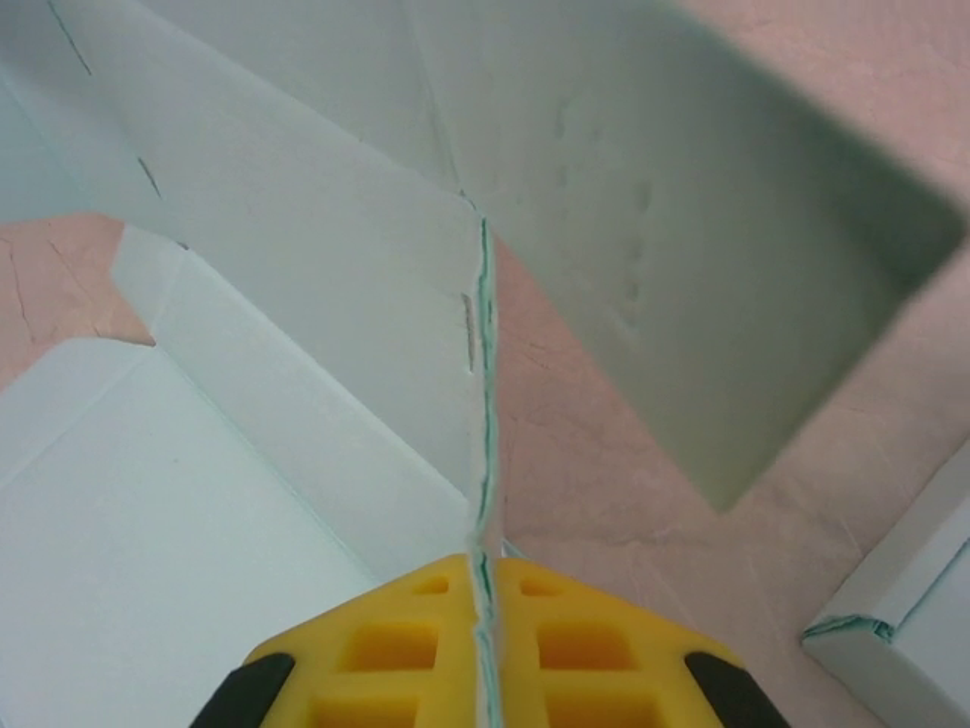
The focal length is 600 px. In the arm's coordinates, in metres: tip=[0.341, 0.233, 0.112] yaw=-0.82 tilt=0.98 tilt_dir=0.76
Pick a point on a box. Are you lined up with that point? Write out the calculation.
Box: at (890, 636)
Spot straight below the gripper: (493, 646)
Offset right in the image ≈ 0.095 m
Offset up in the image ≈ -0.002 m
Image right, in the arm's axes = (cos(yaw), sin(yaw)) = (cos(-0.82), sin(-0.82)) = (0.682, -0.731)
Image up, in the arm's axes = (-sin(yaw), cos(yaw)) = (0.731, 0.682)
Move = offset right × image right + offset up × image up = 0.095 × (0.682, -0.731) + (-0.002) × (0.731, 0.682) = (0.063, -0.071) m
Target = tip + move = (0.341, 0.233) + (0.063, -0.071) = (0.404, 0.162) m
Length of the move = √(0.063² + (-0.071)²) = 0.095 m
Lined up (within 0.02 m)? 0.095 ≥ 0.02, so no
